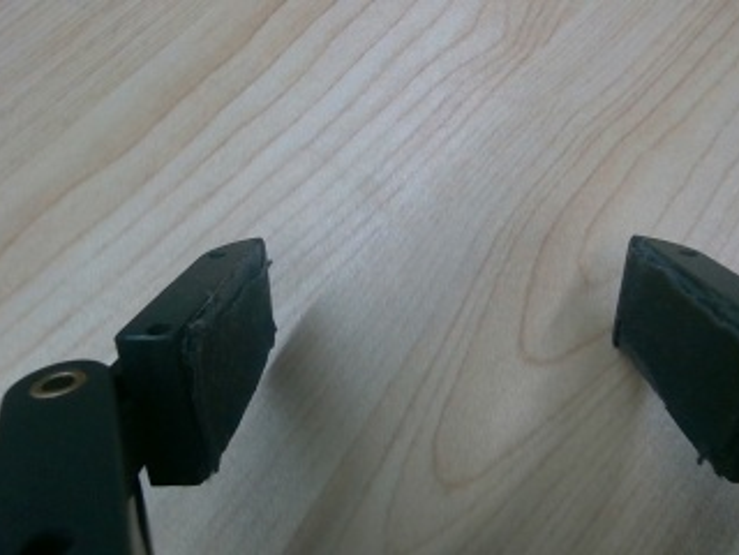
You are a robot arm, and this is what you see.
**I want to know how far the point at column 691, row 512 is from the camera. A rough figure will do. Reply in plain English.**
Roughly 92 mm.

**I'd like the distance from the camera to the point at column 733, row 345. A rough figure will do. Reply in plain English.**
About 63 mm from the camera.

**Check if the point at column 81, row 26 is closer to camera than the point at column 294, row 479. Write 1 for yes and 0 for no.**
0

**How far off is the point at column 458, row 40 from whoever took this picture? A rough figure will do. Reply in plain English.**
The camera is 134 mm from the point at column 458, row 40.

